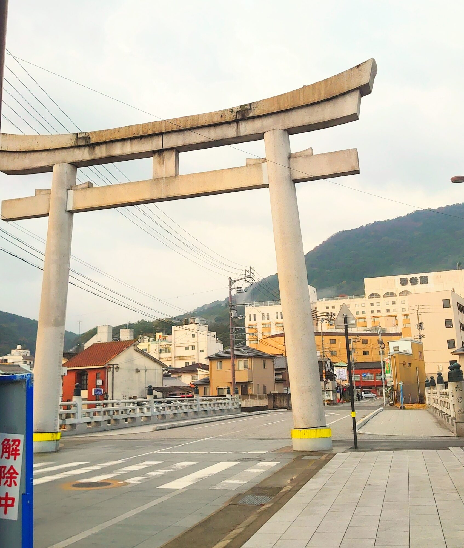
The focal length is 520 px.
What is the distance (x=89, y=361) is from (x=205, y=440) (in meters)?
39.9

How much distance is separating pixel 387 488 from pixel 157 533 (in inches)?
144

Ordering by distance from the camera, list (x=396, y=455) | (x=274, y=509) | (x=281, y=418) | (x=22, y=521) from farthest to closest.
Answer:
(x=281, y=418)
(x=396, y=455)
(x=274, y=509)
(x=22, y=521)

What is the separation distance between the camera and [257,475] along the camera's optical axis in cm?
1005

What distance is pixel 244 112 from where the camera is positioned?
14.3m

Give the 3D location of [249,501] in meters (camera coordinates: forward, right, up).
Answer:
(7.80, 0.25, -3.39)

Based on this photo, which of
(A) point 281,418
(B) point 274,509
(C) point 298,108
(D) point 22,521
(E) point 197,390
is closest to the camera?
(D) point 22,521

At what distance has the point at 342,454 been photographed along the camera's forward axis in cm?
1216

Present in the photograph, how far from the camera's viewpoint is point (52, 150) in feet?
53.2

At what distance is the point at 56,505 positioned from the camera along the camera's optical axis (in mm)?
7926

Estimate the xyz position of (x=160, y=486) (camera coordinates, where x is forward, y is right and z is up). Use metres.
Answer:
(9.12, -1.24, -3.71)

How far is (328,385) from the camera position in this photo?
63312 mm

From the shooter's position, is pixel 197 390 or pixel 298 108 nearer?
pixel 298 108

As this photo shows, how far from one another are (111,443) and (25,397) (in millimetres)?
13906

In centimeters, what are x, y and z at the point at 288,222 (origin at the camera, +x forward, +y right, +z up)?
(1357, 147, 134)

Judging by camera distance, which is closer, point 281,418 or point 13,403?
point 13,403

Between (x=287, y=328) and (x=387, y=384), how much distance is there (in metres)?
45.4

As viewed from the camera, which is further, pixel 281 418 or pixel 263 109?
pixel 281 418

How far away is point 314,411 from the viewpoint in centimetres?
1291

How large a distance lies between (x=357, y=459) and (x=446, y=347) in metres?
63.5

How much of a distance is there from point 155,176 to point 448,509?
1145 cm

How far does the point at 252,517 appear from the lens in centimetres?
674

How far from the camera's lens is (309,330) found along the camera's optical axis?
13172 millimetres
